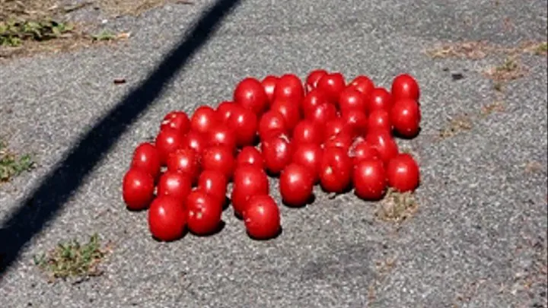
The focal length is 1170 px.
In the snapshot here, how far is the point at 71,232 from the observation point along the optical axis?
16.6 ft

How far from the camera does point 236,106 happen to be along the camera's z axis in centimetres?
550

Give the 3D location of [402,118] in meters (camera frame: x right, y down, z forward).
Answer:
(0.59, -0.16, 5.38)

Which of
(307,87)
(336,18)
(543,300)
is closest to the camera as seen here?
(543,300)

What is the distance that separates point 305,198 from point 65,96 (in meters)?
2.02

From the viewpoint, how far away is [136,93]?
639cm

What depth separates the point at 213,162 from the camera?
203 inches

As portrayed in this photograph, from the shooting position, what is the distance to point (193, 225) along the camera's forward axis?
486 centimetres

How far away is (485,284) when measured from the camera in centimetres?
420

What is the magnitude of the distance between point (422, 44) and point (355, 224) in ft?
6.59

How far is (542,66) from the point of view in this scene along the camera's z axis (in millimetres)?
2893

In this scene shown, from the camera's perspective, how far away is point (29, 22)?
7496mm

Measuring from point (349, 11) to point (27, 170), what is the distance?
247 centimetres

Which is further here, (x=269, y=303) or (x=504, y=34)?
(x=504, y=34)

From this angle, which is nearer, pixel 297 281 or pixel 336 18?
pixel 297 281

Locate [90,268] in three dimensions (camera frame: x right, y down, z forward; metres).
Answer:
(-0.75, 0.47, 4.74)

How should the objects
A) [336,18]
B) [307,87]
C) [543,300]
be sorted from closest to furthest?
[543,300]
[307,87]
[336,18]

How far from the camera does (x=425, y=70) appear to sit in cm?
620

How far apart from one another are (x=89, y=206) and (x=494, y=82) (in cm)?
212

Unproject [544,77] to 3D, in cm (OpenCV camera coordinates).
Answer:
(63, -18, 271)

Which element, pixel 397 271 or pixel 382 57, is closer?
pixel 397 271

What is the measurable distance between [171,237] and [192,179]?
442mm

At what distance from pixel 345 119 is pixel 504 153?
0.74 metres
